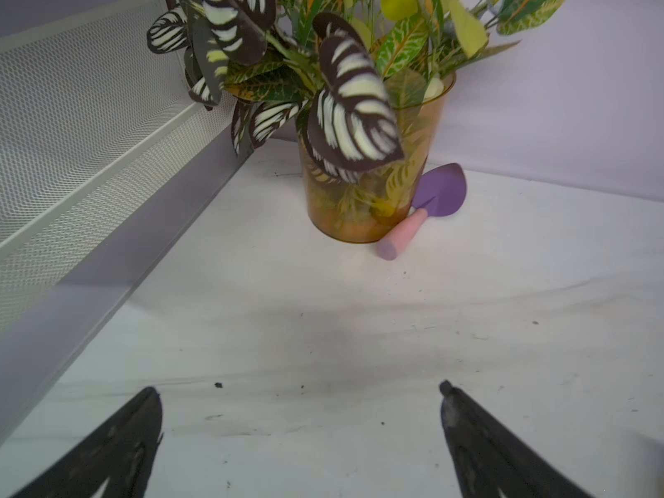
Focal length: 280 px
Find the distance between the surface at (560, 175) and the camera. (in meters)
Around 0.459m.

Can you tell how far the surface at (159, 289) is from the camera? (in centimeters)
32.0cm.

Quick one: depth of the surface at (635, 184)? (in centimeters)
44.1cm from the camera.

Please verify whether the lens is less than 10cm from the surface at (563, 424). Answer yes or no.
No.

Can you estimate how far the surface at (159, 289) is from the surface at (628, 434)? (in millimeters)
About 455mm, straight-line.

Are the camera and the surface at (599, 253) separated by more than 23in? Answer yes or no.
No.

